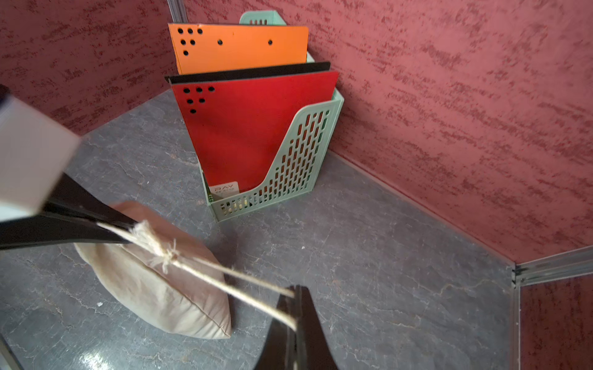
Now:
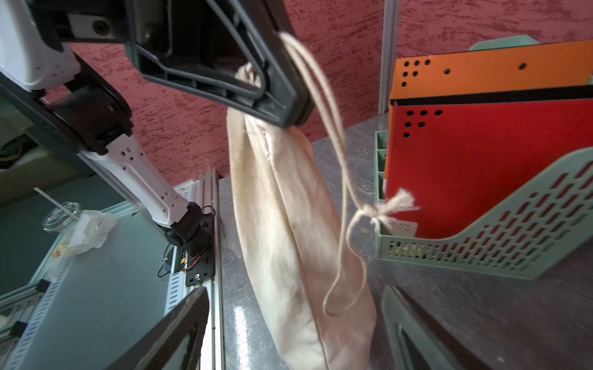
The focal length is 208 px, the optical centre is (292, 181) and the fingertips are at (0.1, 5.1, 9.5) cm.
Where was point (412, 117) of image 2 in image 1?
[191, 94]
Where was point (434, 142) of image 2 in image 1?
[219, 114]
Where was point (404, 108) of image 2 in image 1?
[180, 86]
